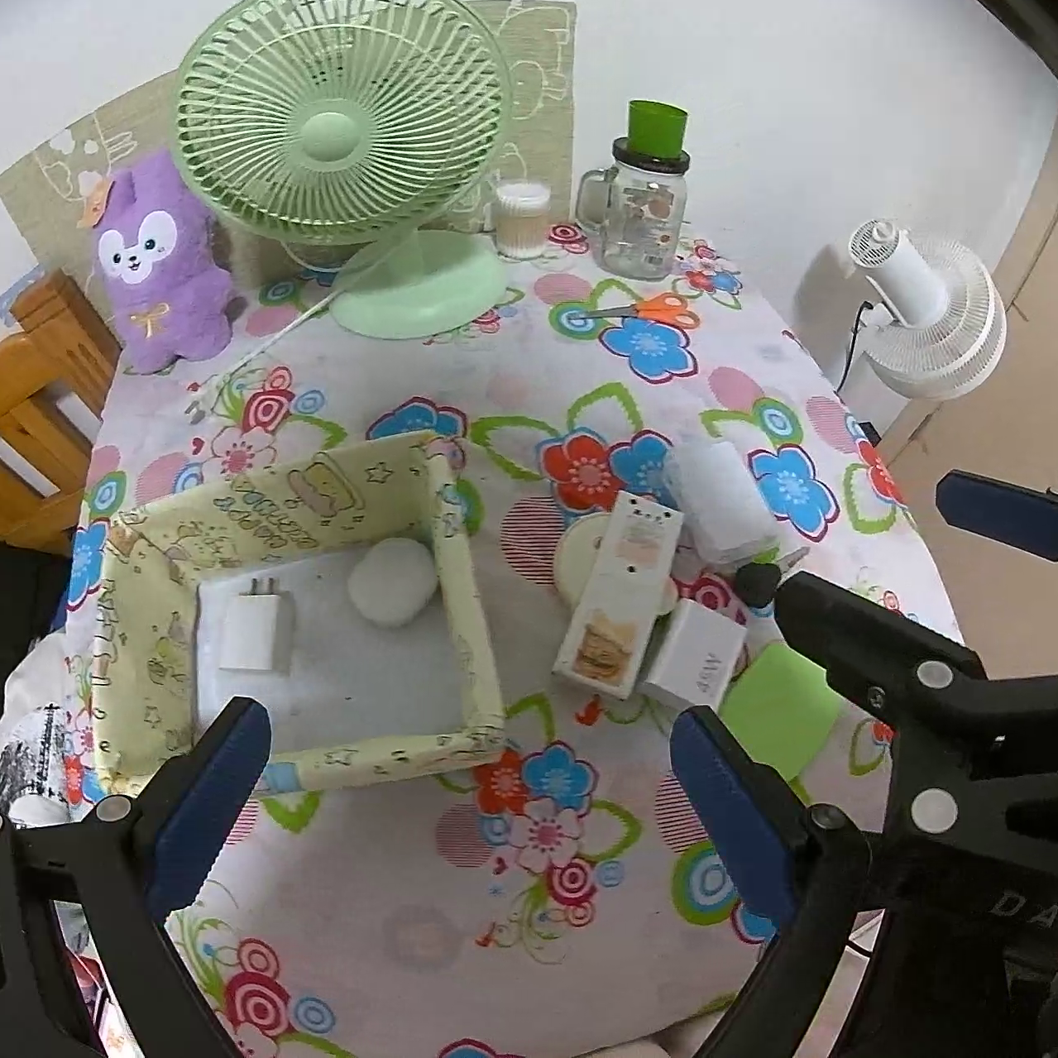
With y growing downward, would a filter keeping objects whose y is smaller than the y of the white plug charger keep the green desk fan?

yes

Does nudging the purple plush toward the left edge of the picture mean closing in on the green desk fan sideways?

no

